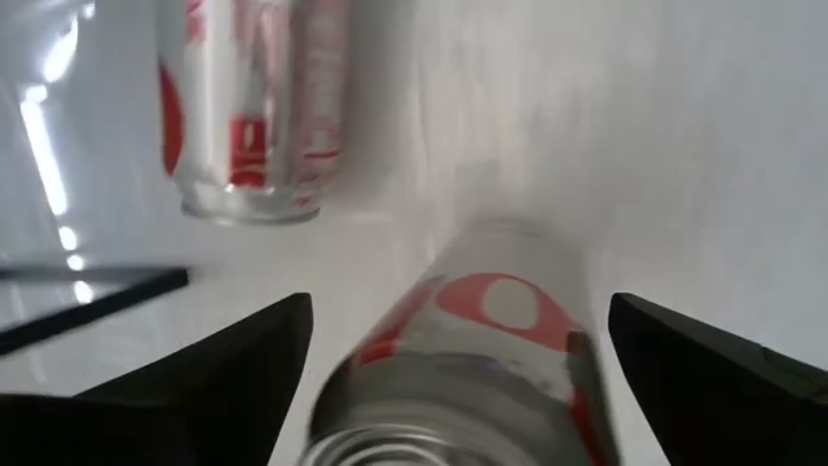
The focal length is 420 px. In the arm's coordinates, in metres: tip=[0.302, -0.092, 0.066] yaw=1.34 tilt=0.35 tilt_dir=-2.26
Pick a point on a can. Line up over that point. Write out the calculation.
Can: pixel (251, 52)
Going straight down, the gripper lands at: (456, 309)
Gap right in the image ≈ -0.064 m
Gap up in the image ≈ 0.069 m
Image right, in the arm's axes = (cos(yaw), sin(yaw)) = (cos(1.34), sin(1.34)) = (0.229, 0.973)
Image up, in the arm's axes = (-sin(yaw), cos(yaw)) = (-0.973, 0.229)
Move = gap right × image right + gap up × image up = -0.064 × (0.229, 0.973) + 0.069 × (-0.973, 0.229) = (-0.082, -0.046) m
New position = tip + move = (0.302, -0.092) + (-0.082, -0.046) = (0.220, -0.138) m
Distance to move = √((-0.082)² + (-0.046)²) = 0.094 m
Already lined up (within 0.02 m)? 0.094 ≥ 0.02, so no
